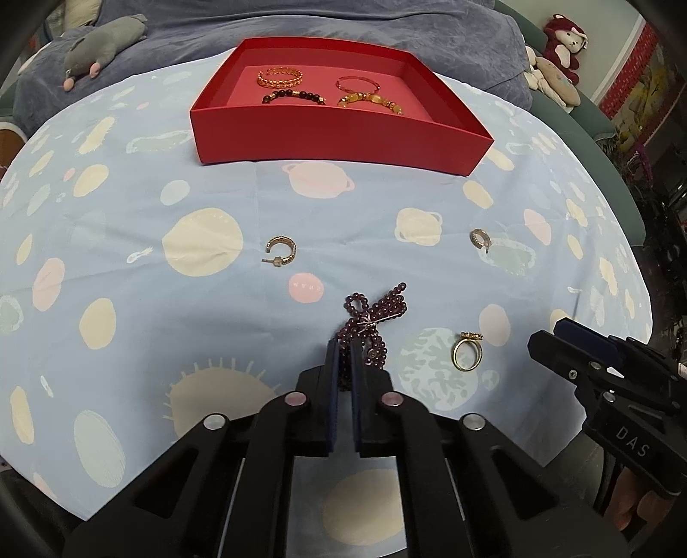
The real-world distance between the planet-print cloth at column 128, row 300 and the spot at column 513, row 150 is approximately 45.3 centimetres.
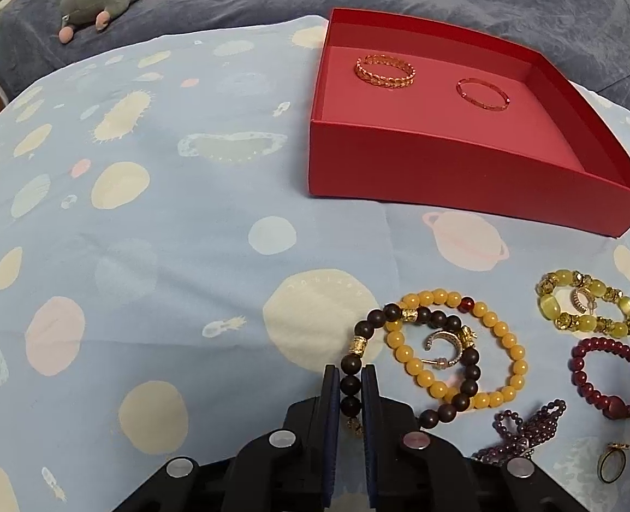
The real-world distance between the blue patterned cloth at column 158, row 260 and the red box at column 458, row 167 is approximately 16.2 centimetres.
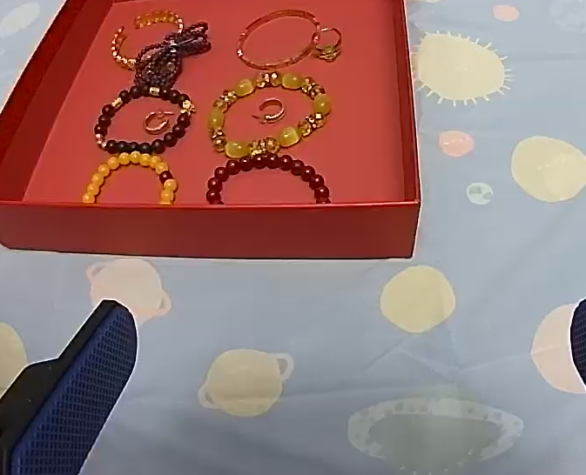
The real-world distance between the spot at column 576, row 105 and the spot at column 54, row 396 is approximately 31.6 centimetres.
